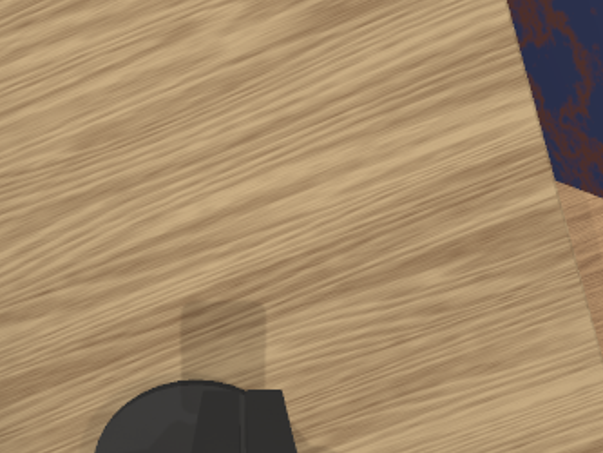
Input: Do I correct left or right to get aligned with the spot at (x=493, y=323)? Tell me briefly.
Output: Hmm, right.
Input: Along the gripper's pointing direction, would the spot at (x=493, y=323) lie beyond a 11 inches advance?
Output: No.
